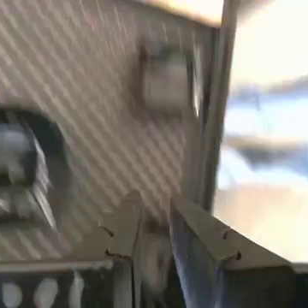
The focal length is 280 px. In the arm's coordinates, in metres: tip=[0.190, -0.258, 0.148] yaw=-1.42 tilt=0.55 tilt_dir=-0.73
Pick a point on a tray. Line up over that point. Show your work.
Tray: pixel (89, 127)
Where the gripper would land: (76, 178)
Gap right in the image ≈ 0.011 m
Gap up in the image ≈ 0.043 m
Image right, in the arm's axes = (cos(yaw), sin(yaw)) = (cos(-1.42), sin(-1.42)) = (0.150, -0.989)
Image up, in the arm's axes = (-sin(yaw), cos(yaw)) = (0.989, 0.150)
Move = gap right × image right + gap up × image up = 0.011 × (0.150, -0.989) + 0.043 × (0.989, 0.150) = (0.044, -0.004) m
New position = tip + move = (0.190, -0.258) + (0.044, -0.004) = (0.234, -0.262) m
Length of the move = √(0.044² + (-0.004)²) = 0.044 m
Lined up before the move (within 0.02 m)? 0.044 ≥ 0.02, so no
